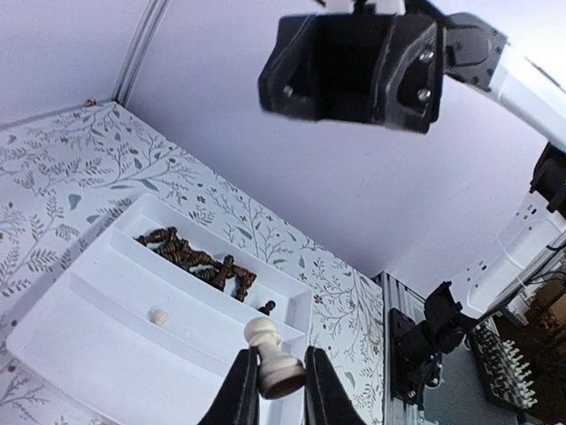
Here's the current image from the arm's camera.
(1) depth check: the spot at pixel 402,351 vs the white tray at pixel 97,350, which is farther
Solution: The spot at pixel 402,351
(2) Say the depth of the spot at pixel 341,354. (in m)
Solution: About 0.390 m
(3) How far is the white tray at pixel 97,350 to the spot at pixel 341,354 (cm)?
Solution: About 31.5 cm
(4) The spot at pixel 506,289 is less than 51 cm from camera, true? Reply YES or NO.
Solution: YES
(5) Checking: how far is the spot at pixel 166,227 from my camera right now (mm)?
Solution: About 386 mm
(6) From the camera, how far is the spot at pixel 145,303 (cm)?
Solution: About 29.2 cm
